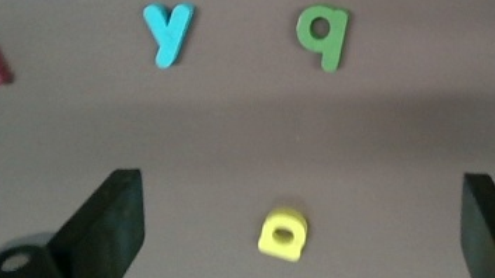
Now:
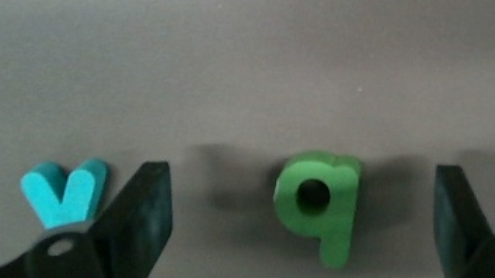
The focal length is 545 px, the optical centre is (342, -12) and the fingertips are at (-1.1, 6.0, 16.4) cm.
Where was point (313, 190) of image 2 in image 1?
[319, 23]
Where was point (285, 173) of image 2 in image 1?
[304, 14]
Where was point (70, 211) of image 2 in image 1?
[173, 30]
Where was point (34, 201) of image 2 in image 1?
[151, 24]
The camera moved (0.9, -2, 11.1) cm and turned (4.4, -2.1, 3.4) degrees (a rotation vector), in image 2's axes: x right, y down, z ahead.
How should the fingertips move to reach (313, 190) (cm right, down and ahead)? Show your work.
Same point in image 1: (319, 23)
Lens distortion: small
Corrected for the turn = (319, 23) rotated by (-4.4, 2.1, -3.4) degrees = (342, 66)
Disparity in y = 66 - 190 = -124 px
Pixels from centre = 66 - (-12) = 78 px
Depth = (focal length × move down - pixels from centre × move ahead) / disparity = (545 × (-2) - 78 × 11.1) / (-124) = (-1090 - 865.8) / (-124) = -1955.8 / (-124) = 15.8 cm
Right of the camera = (x - centre x) × depth / focal length = (313 - 342) × 15.8 / 545 = -0.8 cm
Down from the camera = (y - centre y) × depth / focal length = (190 - (-12)) × 15.8 / 545 = 5.9 cm
From the fingertips = (right, down, depth) - fingertips = (-0.8, 5.9, 15.8) - (-1.1, 6.0, 16.4) = (0.3, -0.1, -0.6) cm
Would the fingertips close on that exact spot? yes
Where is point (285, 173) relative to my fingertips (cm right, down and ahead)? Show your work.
Same point in image 1: (304, 14)
Lens distortion: small
Corrected for the turn = (304, 14) rotated by (-4.4, 2.1, -3.4) degrees = (327, 58)
Disparity in y = 58 - 173 = -115 px
Pixels from centre = 58 - (-12) = 70 px
Depth = (focal length × move down - pixels from centre × move ahead) / disparity = (545 × (-2) - 70 × 11.1) / (-115) = (-1090 - 777) / (-115) = -1867 / (-115) = 16.2 cm
Right of the camera = (x - centre x) × depth / focal length = (285 - 342) × 16.2 / 545 = -1.7 cm
Down from the camera = (y - centre y) × depth / focal length = (173 - (-12)) × 16.2 / 545 = 5.5 cm
From the fingertips = (right, down, depth) - fingertips = (-1.7, 5.5, 16.2) - (-1.1, 6.0, 16.4) = (-0.6, -0.5, -0.2) cm
Would the fingertips close on that exact spot? yes
